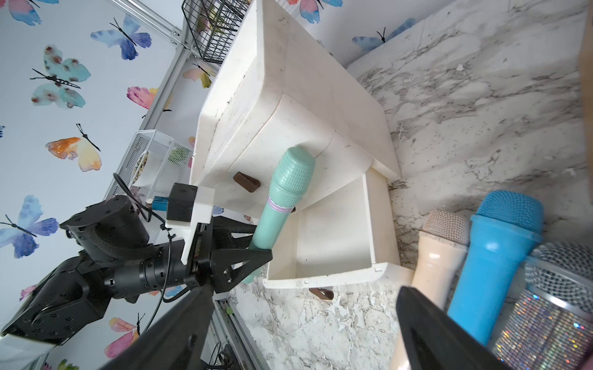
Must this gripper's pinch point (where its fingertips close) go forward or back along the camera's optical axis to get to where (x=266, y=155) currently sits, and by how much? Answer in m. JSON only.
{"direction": "forward", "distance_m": 0.170}

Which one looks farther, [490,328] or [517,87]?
[517,87]

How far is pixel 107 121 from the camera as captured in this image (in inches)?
23.67

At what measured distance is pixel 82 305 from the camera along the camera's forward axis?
222mm

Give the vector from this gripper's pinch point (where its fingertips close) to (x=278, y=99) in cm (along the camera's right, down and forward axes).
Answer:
(-2.0, -13.0, 11.5)

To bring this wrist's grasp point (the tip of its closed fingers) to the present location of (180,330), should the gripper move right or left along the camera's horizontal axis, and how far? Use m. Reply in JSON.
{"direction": "left", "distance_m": 0.044}

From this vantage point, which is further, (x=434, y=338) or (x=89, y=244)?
(x=89, y=244)

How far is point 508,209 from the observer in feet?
0.626

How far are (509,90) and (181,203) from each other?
1.337 feet

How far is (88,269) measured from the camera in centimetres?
23.5

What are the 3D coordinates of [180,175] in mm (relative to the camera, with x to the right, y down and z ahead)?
(-321, -21, 564)

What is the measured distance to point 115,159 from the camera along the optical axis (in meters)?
0.611

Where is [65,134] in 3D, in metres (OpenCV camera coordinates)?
(-0.630, -0.123, 0.561)

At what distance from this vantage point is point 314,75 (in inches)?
10.63

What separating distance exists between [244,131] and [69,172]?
0.656 meters

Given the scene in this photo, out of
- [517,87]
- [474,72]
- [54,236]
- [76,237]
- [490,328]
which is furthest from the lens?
[54,236]

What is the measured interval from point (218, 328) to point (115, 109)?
2.275 ft

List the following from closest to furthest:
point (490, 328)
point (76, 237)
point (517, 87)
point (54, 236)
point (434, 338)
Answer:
point (434, 338)
point (490, 328)
point (76, 237)
point (517, 87)
point (54, 236)

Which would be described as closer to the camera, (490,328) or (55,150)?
(490,328)

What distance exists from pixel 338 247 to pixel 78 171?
0.724 m

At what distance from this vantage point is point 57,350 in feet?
1.785

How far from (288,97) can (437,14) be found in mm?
390

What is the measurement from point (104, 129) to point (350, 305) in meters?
0.769

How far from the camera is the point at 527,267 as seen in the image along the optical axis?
6.84 inches

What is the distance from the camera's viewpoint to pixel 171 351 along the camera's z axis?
72 millimetres

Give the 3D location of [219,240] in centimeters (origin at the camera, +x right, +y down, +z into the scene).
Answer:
(-10.6, 7.2, 27.9)

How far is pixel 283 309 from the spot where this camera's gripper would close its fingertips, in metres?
0.412
